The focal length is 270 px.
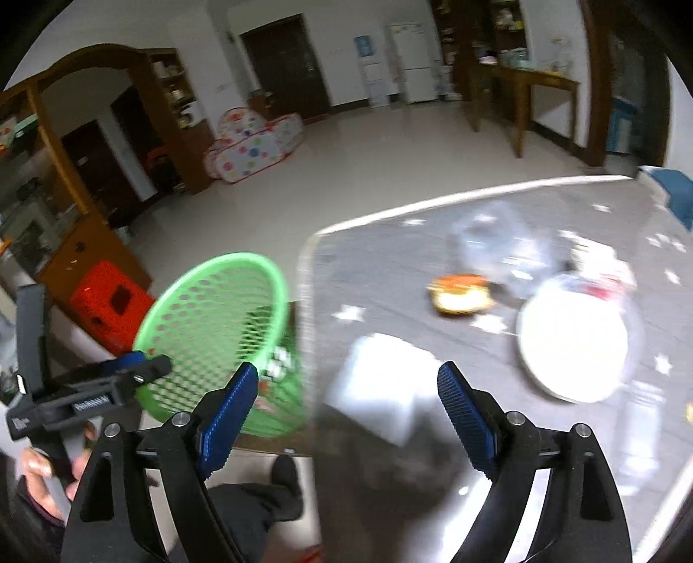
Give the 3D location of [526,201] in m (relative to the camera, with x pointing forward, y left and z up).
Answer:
(0.282, -0.242, 0.126)

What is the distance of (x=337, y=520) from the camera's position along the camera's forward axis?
131 millimetres

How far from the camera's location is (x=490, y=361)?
176mm

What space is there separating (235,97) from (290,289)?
127.65 inches

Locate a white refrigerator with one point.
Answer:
[409,63]

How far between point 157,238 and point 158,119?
1484 millimetres

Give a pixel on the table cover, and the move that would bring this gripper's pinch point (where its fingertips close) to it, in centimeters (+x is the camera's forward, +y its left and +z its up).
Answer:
[390,269], offset (13.2, -4.3, 6.2)

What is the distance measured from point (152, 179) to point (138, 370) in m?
4.520

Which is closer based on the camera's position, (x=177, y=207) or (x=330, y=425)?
(x=330, y=425)

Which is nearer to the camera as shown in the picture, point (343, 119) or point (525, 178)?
point (525, 178)

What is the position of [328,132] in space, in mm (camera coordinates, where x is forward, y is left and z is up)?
(2946, 216, 2073)

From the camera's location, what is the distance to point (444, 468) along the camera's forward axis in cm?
13.9

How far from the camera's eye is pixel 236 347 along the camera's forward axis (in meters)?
0.508

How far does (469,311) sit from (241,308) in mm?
388

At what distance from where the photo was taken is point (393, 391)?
159 millimetres

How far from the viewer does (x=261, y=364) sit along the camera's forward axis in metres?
0.252

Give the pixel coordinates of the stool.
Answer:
[108,299]

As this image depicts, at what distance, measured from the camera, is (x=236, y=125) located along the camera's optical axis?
9.665 ft

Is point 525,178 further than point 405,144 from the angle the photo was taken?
No

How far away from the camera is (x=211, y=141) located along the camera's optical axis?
2.903 metres
